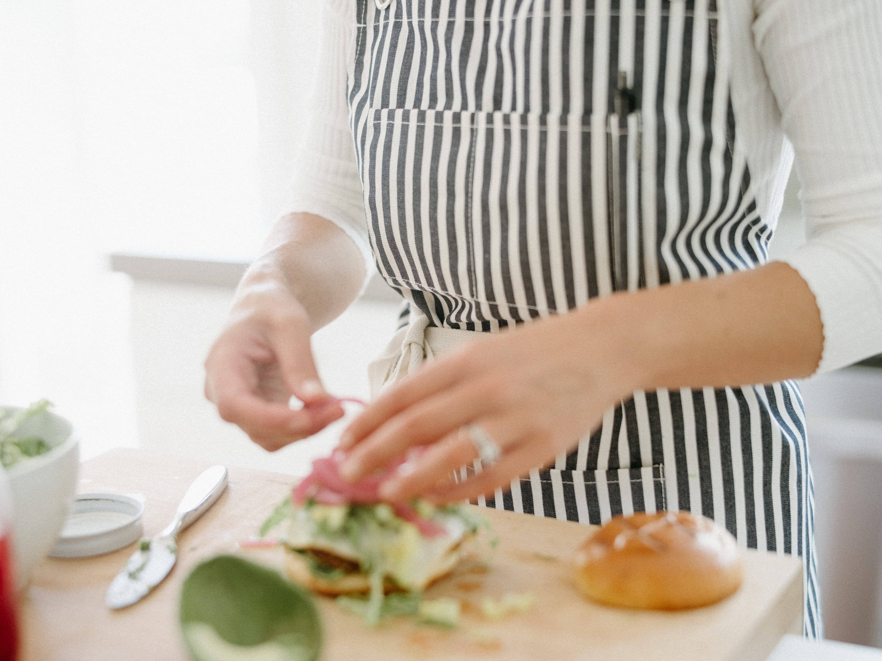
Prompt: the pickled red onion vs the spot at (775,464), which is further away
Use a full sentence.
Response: Between the pickled red onion and the spot at (775,464), the more distant from the lens is the spot at (775,464).

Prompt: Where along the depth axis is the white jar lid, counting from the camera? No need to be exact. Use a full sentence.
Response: The distance between the camera and the white jar lid comes out to 88 cm.

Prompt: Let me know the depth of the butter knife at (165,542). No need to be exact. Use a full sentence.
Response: The camera is separated from the butter knife at (165,542) by 86 cm.

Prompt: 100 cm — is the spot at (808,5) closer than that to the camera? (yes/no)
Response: Yes.

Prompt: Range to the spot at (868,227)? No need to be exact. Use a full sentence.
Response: The spot at (868,227) sits 83 cm from the camera.

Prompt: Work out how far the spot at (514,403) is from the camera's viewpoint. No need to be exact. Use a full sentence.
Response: In camera coordinates, the spot at (514,403) has a depth of 73 cm.

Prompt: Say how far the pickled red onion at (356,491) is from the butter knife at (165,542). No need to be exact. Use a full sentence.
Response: The distance of the pickled red onion at (356,491) from the butter knife at (165,542) is about 16 cm.

